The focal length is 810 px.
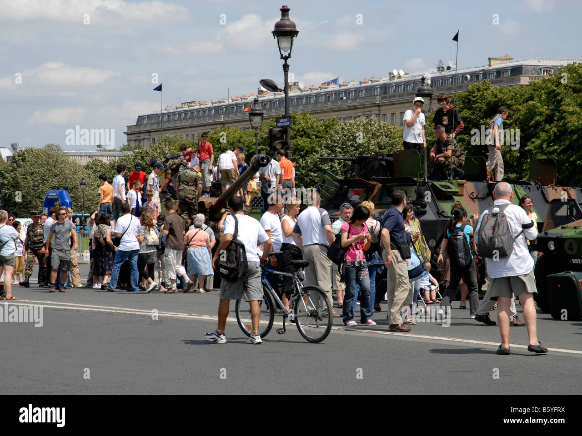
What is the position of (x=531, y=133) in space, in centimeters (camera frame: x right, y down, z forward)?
(1527, -539, 5133)

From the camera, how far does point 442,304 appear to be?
41.4ft

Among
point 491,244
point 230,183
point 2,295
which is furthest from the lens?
point 230,183

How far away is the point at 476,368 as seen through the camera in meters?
8.12

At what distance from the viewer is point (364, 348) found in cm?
962

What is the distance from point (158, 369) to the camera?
8150 mm

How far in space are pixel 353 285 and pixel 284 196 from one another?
30.1ft

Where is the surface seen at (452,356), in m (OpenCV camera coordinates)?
(1.78, 1.54, 8.93)

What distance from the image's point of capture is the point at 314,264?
12164 mm

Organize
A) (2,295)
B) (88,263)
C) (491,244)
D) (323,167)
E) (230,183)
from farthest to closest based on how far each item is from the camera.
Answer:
(323,167) > (88,263) > (230,183) > (2,295) > (491,244)

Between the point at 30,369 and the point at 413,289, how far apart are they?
6299mm

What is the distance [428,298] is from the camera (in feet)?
51.3

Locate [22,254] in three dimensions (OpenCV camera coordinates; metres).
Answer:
(-6.99, 0.95, 20.99)

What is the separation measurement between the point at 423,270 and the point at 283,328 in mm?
2729

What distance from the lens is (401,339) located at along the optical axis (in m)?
10.3

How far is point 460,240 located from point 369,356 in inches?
165

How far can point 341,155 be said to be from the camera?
7593 centimetres

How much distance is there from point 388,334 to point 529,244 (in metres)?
4.46

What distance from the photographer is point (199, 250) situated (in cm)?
1744

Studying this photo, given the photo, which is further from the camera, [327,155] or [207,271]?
[327,155]

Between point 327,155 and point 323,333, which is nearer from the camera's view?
point 323,333

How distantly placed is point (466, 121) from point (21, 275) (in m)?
45.2
